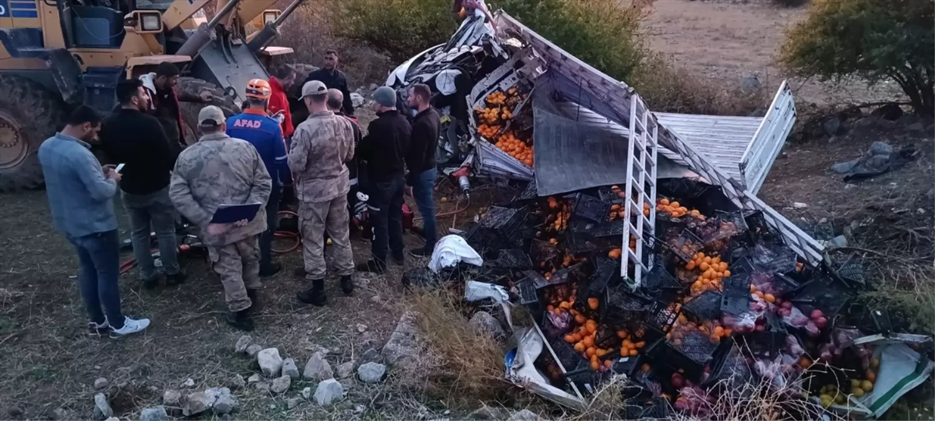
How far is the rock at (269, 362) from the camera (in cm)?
467.2
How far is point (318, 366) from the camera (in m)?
4.63
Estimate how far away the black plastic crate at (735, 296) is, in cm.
483.6
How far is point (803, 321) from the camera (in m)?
4.84
